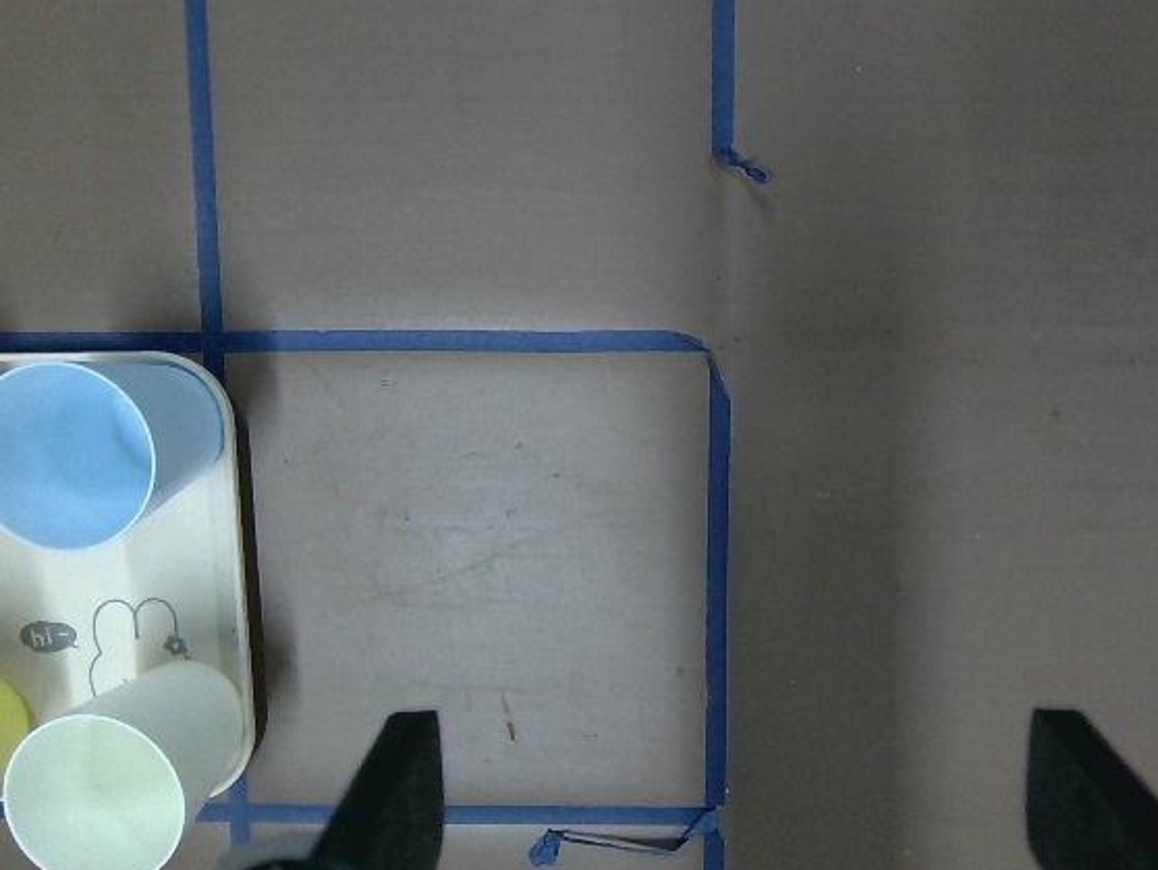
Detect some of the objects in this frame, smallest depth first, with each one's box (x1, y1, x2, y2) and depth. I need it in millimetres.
blue cup: [0, 359, 224, 550], 442 mm
yellow cup: [0, 679, 33, 777], 467 mm
white tray: [0, 353, 257, 795], 476 mm

